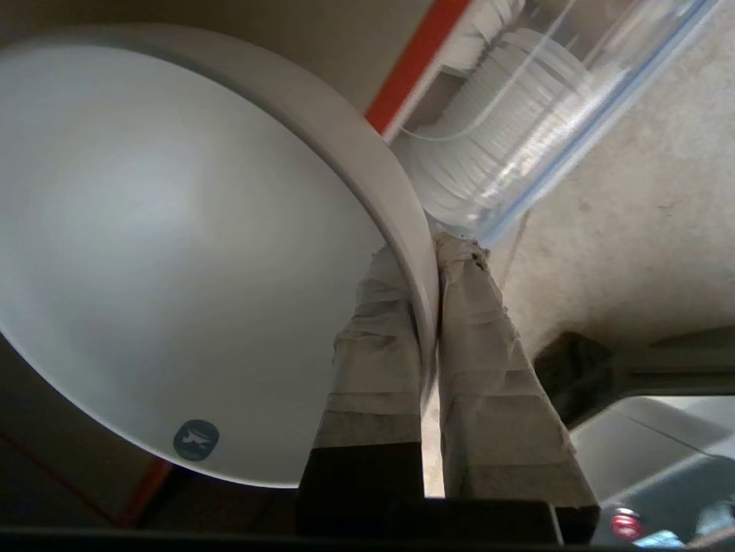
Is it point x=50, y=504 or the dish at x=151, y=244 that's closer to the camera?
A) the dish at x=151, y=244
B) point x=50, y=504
A
